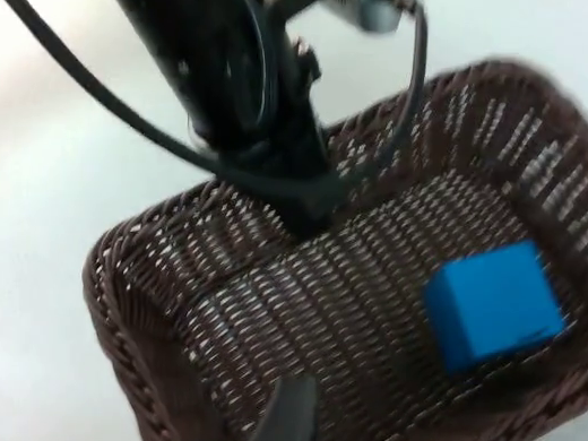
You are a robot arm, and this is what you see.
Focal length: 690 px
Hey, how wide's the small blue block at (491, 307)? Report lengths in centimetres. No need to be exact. Probably around 8 centimetres.
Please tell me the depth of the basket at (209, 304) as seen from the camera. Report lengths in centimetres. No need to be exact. Around 45 centimetres.
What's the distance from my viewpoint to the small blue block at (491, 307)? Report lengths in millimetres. About 384 millimetres.
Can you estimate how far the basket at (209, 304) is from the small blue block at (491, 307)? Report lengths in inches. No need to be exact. approx 7 inches
